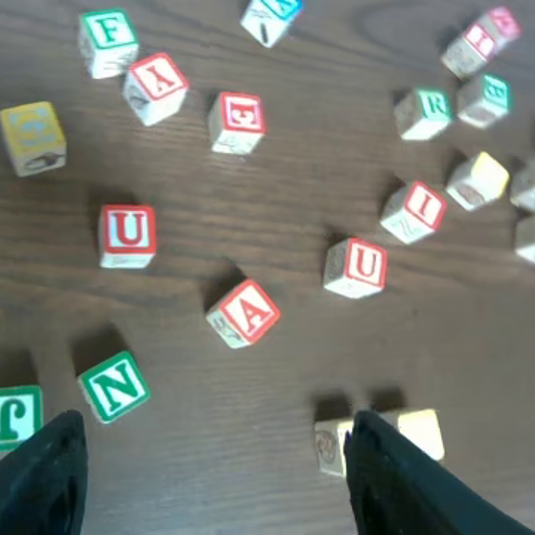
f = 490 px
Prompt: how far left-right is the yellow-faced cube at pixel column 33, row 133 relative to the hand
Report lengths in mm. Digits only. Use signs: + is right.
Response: -105

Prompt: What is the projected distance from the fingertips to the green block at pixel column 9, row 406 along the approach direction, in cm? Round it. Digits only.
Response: 11

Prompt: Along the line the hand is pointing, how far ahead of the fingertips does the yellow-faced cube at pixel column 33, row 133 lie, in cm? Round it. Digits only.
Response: 22

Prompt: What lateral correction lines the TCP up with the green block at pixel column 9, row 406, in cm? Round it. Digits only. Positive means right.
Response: -10

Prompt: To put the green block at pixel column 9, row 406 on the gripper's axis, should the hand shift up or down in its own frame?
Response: down

